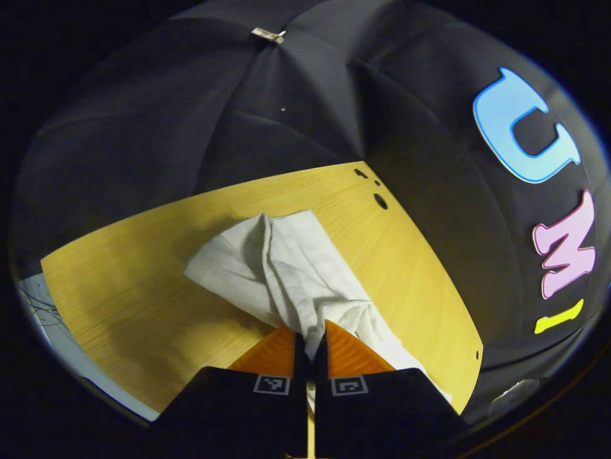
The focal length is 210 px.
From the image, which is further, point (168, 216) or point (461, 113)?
point (461, 113)

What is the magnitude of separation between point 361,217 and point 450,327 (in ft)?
1.370

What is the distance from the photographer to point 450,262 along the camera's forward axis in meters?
0.539

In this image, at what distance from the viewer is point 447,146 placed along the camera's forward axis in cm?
38.5

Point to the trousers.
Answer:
(293, 268)

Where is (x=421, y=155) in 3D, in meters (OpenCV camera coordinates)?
(0.315, -0.231, 0.459)

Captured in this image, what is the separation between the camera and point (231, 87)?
13.94 inches

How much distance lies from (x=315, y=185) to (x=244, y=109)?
331mm

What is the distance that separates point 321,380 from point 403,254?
0.413 meters

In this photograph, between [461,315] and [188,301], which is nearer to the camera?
[188,301]

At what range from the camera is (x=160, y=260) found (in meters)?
0.142

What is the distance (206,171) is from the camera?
0.524 metres

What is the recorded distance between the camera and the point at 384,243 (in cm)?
38.9

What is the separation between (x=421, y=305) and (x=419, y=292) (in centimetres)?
3.7

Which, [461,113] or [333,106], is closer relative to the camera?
[461,113]

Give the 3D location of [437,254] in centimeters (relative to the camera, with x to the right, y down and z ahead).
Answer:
(43.8, 9.1, 57.1)

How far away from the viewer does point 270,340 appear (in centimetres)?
9.8

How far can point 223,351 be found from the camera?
0.125 meters
